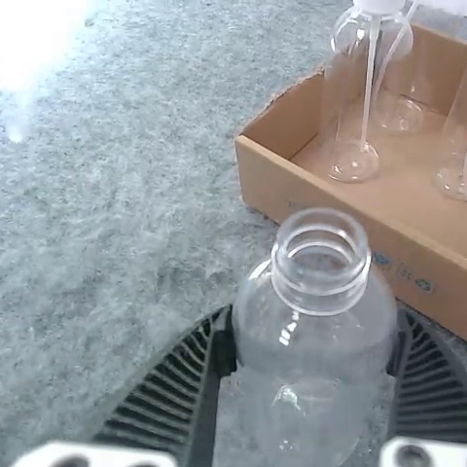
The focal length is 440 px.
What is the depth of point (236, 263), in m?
0.248
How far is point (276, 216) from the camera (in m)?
0.255
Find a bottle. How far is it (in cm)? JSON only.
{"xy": [315, 313], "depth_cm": 10.8}
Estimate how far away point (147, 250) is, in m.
0.251
